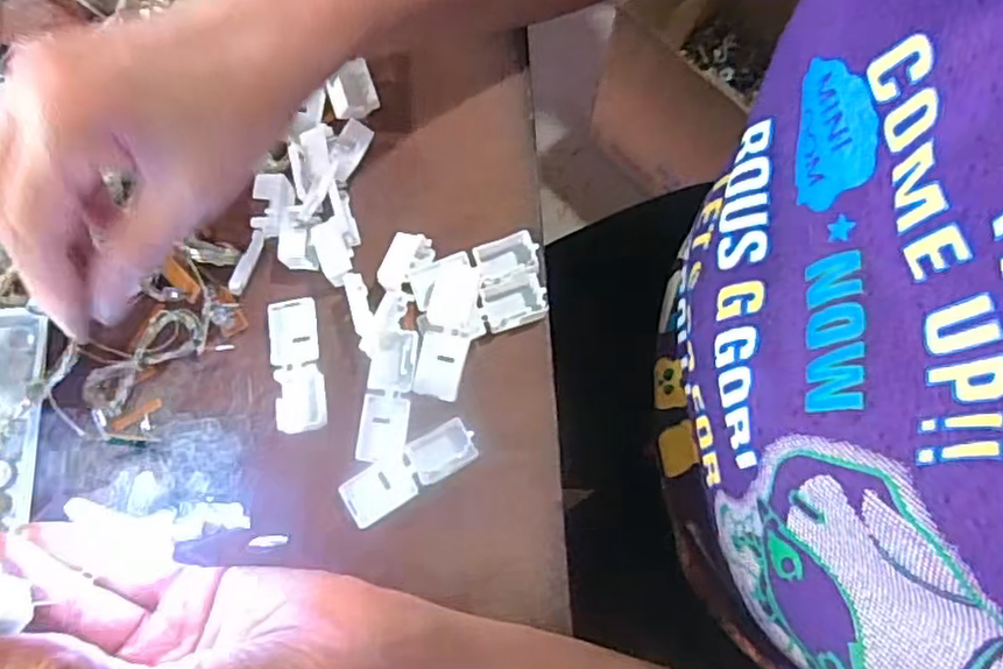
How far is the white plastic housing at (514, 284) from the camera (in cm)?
31.8
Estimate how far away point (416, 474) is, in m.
0.293
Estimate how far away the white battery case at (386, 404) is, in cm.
30.5
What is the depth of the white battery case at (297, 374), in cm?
31.2
